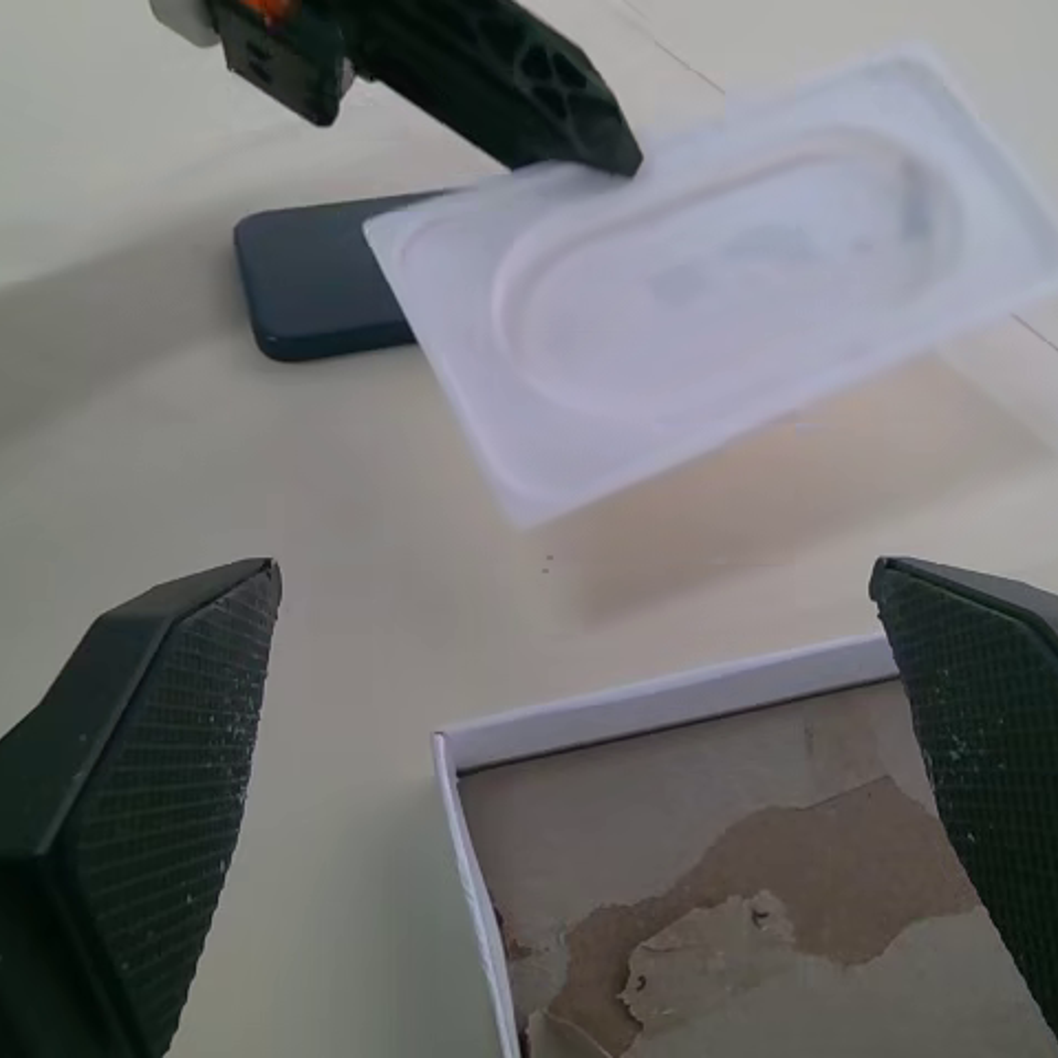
Q1. For a two-finger grasp, how wide is the thin white insert, in cm?
A1. 7.9

Q2. What depth would a depth sensor at the camera report for the thin white insert, in cm?
A2. 22.1

